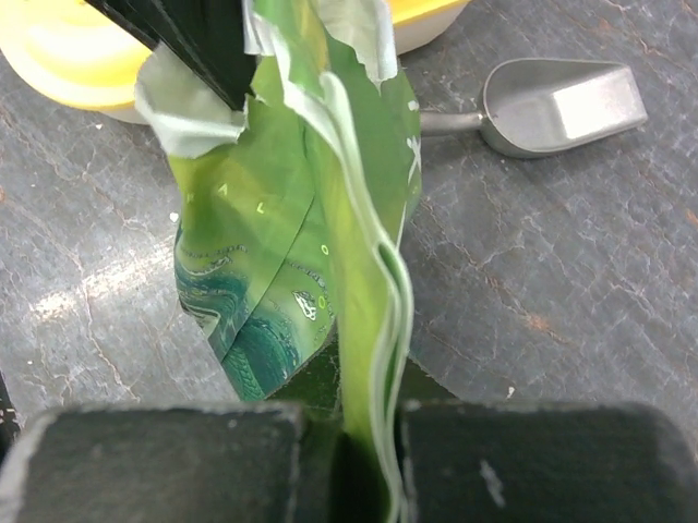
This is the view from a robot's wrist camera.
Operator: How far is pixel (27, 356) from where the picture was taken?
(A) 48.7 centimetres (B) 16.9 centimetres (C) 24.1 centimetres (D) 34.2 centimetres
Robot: (D) 34.2 centimetres
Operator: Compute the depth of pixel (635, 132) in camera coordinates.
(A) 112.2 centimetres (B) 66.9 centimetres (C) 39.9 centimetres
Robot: (C) 39.9 centimetres
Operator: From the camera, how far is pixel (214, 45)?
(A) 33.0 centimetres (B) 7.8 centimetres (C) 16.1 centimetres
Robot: (C) 16.1 centimetres
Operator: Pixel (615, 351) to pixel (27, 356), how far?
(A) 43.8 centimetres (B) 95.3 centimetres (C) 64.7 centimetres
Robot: (A) 43.8 centimetres
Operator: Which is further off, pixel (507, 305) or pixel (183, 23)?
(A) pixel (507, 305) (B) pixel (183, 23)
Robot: (A) pixel (507, 305)
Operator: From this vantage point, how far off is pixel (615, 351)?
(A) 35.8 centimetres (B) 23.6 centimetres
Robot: (A) 35.8 centimetres
